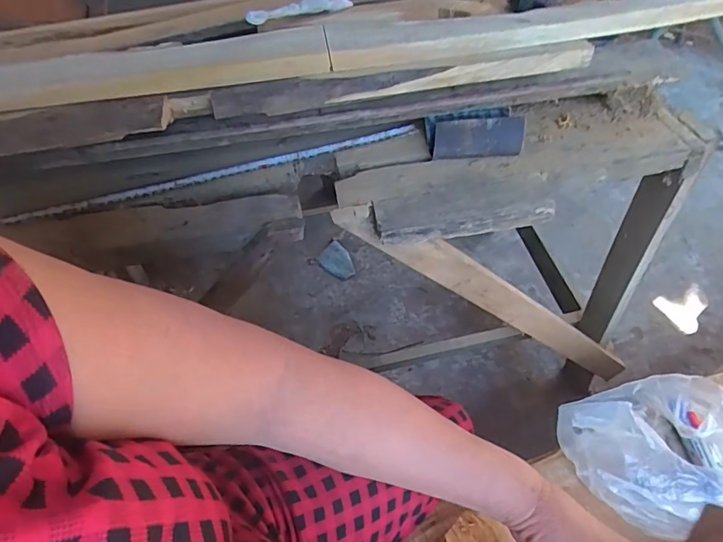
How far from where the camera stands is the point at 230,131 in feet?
1.682

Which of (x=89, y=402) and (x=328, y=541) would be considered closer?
(x=89, y=402)

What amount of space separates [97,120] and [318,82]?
22.8 centimetres

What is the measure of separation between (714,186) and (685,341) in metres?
0.676

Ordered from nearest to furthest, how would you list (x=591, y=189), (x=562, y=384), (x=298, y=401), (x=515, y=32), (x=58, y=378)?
(x=58, y=378) → (x=298, y=401) → (x=515, y=32) → (x=562, y=384) → (x=591, y=189)

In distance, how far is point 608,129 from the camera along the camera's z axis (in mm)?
589

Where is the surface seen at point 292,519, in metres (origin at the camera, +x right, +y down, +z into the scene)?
(-0.060, 0.213, 0.406)

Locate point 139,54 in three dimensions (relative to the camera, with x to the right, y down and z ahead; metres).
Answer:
(-0.234, -0.228, 0.498)

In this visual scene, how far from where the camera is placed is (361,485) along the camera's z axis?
1.472 feet

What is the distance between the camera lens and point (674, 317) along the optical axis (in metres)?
1.143

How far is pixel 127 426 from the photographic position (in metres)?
0.219

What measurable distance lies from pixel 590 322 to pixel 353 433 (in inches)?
27.31

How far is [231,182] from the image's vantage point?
0.564 meters

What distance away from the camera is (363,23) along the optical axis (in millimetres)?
515

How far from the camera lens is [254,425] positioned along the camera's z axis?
291 mm

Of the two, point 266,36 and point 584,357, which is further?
point 584,357

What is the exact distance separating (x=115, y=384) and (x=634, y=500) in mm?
574

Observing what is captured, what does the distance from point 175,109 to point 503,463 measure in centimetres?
44.8

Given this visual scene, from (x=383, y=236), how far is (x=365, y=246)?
86.3 cm

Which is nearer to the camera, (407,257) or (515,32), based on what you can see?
(515,32)

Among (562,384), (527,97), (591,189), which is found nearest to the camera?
(527,97)

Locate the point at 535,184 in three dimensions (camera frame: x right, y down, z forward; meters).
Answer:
(0.194, -0.096, 0.528)

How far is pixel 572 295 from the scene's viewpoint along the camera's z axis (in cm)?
102.7
